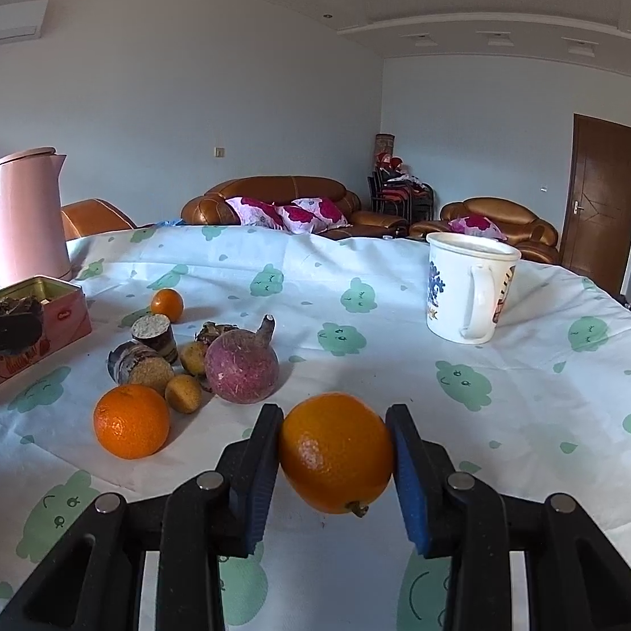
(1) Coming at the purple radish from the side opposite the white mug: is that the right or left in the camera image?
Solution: Left.
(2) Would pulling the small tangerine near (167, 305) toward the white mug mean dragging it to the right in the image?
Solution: Yes.
